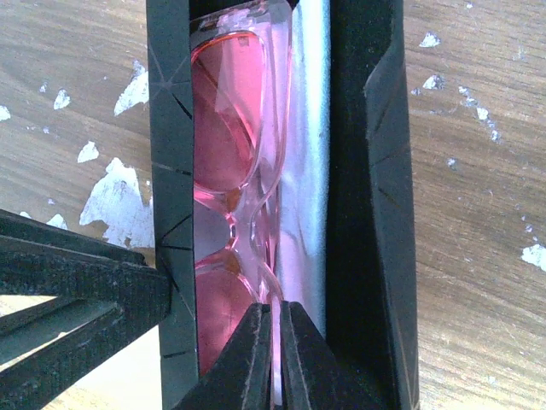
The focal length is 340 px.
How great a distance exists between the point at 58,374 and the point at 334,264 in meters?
0.082

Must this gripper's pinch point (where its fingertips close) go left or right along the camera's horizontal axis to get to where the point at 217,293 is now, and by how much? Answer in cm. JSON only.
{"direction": "left", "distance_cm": 2.1}

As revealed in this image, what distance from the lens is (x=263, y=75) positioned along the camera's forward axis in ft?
0.374

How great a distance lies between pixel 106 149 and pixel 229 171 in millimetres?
64

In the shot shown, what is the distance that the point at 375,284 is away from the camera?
99mm

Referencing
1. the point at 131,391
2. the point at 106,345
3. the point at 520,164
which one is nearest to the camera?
the point at 106,345

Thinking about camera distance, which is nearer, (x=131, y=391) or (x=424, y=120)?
(x=424, y=120)

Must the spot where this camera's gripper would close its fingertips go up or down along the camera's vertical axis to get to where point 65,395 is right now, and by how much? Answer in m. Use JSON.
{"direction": "down", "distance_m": 0.051}

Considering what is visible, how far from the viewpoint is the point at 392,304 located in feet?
0.310

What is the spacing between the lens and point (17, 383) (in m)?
0.079

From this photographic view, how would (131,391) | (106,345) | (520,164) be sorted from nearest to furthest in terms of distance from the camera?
1. (106,345)
2. (520,164)
3. (131,391)

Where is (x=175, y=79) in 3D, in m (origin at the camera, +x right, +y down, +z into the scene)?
(-0.031, -0.040, 0.105)

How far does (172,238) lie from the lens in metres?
0.104

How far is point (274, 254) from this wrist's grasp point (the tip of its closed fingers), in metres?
0.024

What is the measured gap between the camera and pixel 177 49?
104mm

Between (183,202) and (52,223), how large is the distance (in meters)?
0.086

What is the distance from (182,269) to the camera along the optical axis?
0.102 metres

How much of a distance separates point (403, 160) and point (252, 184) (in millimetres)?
49

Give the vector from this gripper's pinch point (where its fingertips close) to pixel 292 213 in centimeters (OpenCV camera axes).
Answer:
(0.5, -3.1, 1.6)

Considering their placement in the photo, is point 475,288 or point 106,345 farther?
point 475,288

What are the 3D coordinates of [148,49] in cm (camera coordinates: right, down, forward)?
(-4.1, -5.1, 10.8)

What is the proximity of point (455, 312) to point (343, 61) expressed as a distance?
0.095m

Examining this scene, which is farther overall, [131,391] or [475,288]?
[131,391]

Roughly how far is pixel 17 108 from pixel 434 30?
17.9cm

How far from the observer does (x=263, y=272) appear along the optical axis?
0.373 feet

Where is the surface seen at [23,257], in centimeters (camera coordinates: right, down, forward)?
(-5.6, 1.1, 7.3)

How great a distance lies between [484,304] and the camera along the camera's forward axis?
114 millimetres
